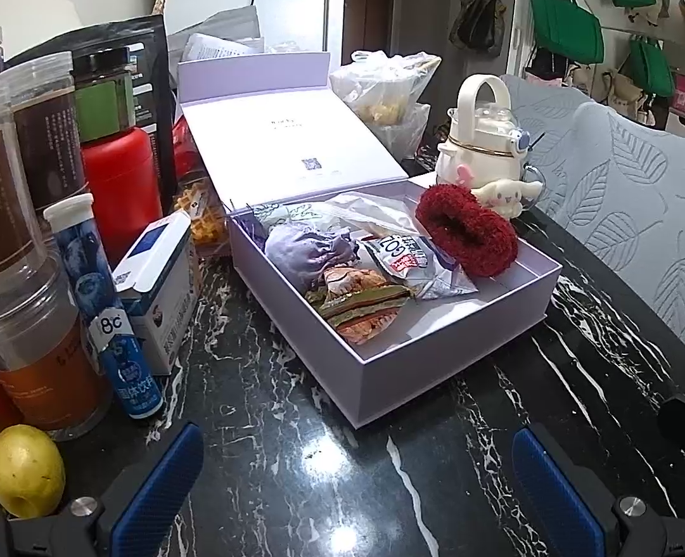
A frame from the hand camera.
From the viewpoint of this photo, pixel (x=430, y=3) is 2.674m away.
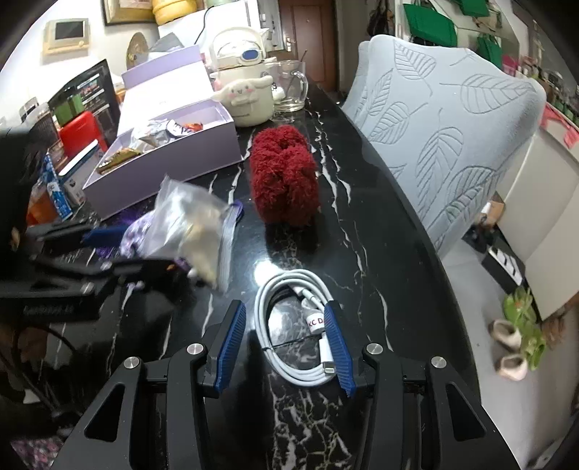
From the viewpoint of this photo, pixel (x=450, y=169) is 0.242m away.
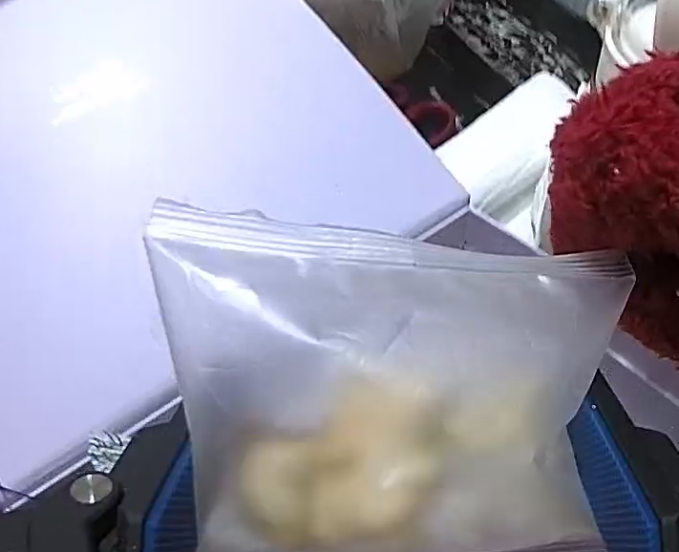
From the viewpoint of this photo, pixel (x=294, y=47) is 0.251m away.
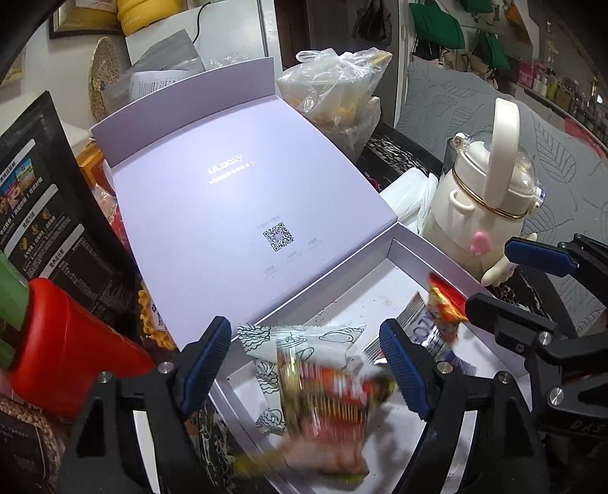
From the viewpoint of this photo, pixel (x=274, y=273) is 0.173m away.
